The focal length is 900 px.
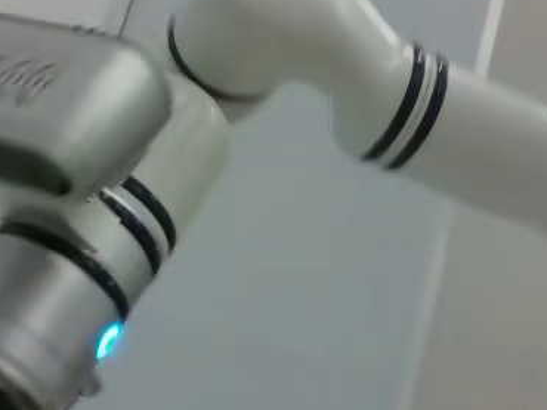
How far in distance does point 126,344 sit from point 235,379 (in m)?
0.120

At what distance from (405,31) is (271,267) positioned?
0.938 feet

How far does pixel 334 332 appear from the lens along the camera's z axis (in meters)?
0.882

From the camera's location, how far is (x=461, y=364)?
177.2cm

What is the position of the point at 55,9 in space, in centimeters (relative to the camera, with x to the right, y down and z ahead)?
(-21.5, -19.2, 88.5)

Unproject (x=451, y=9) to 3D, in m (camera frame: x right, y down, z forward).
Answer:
(0.184, -0.203, 0.959)

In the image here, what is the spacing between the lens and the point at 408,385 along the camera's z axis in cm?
87.4

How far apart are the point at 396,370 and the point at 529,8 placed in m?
1.391

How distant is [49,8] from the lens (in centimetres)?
87.5

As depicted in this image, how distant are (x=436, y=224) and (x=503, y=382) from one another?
95.8 cm

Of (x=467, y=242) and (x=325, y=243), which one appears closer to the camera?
(x=325, y=243)

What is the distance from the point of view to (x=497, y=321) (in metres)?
1.792

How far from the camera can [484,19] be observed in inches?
37.51

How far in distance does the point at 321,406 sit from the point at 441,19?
1.367ft

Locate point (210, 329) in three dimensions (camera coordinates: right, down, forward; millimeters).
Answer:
(-63, 125, 900)

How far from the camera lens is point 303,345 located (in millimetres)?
882

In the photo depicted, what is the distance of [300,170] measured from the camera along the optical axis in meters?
0.934

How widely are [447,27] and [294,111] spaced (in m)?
0.179

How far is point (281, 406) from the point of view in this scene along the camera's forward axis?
0.868 meters

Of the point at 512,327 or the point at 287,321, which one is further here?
the point at 512,327
